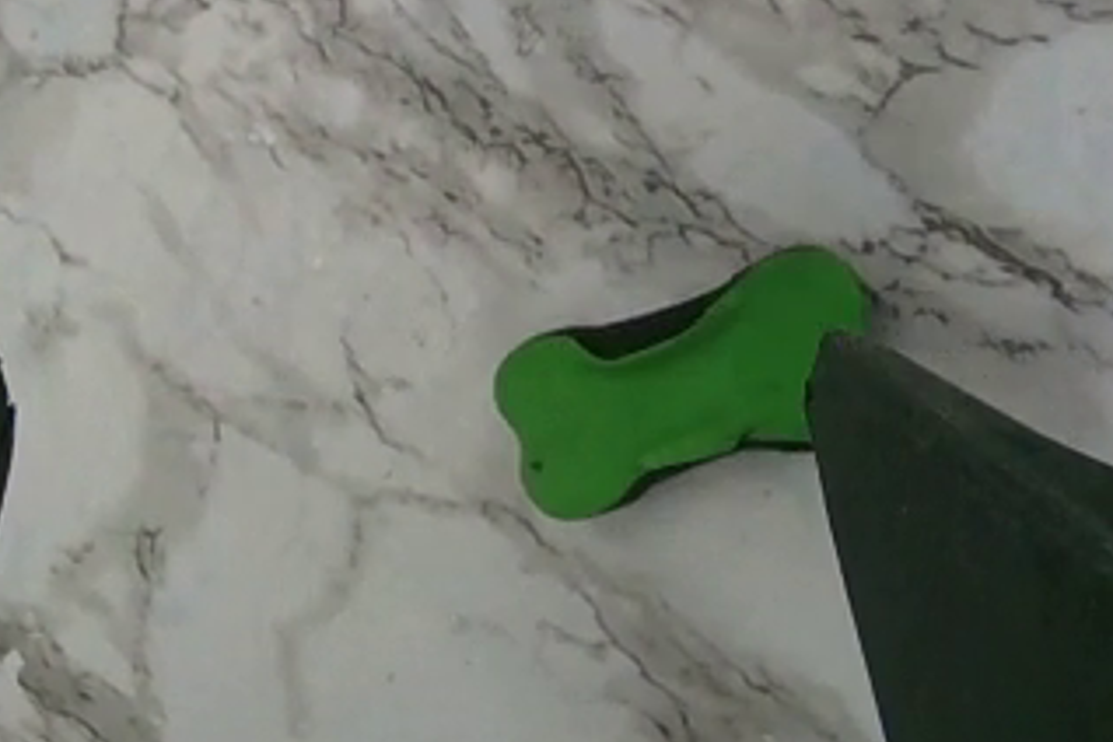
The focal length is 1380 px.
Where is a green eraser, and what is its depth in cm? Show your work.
Location: (617, 407)
Endpoints: (518, 446), (871, 321)
Apparent span = √((871 - 518)² + (446 - 321)²) = 374 px
True span ≈ 7.2 cm
Distance from the camera = focal length · true span / apparent span = 1380 · 7.2 / 374 = 26.6 cm
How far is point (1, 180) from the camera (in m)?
0.35
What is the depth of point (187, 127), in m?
0.33
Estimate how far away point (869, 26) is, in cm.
26.9
